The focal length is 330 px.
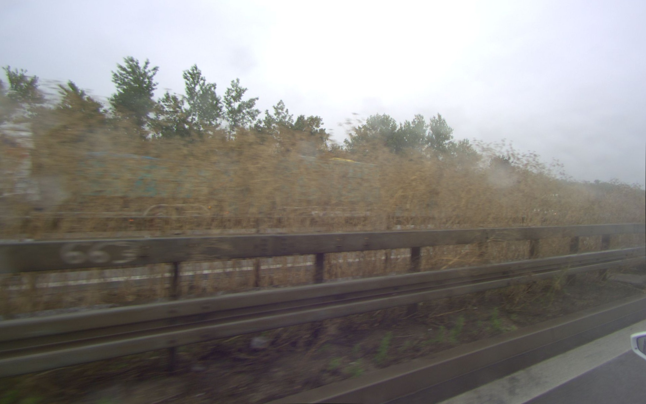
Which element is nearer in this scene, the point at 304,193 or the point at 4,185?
the point at 4,185

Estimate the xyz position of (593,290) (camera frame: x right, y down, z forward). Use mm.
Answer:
(4354, 1349, 5389)

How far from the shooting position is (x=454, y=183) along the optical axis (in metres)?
5.25

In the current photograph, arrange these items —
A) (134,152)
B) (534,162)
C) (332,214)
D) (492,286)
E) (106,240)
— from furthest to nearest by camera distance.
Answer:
1. (534,162)
2. (492,286)
3. (332,214)
4. (134,152)
5. (106,240)

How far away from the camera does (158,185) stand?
285 cm

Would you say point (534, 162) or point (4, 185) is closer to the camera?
point (4, 185)

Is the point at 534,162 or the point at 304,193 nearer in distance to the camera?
the point at 304,193

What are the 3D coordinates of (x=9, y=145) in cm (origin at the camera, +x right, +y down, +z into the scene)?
(-249, -45, 262)

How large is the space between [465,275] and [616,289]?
377 centimetres

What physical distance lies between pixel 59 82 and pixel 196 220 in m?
1.59

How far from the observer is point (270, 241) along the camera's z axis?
9.63ft

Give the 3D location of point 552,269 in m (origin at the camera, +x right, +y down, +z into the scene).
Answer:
(3.13, 0.86, 4.56)

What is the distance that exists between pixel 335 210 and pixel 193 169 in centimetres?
153

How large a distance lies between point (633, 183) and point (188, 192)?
13893 mm

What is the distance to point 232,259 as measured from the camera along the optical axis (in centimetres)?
284

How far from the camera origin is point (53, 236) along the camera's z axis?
9.41 feet

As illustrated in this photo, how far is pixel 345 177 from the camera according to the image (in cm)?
380

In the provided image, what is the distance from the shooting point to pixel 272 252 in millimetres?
2966

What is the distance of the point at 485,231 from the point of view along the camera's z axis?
14.6 ft

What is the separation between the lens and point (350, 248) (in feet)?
11.3

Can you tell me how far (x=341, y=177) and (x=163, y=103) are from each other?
2.02m

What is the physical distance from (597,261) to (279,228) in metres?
6.36

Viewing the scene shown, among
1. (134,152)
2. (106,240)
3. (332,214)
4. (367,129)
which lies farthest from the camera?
(367,129)
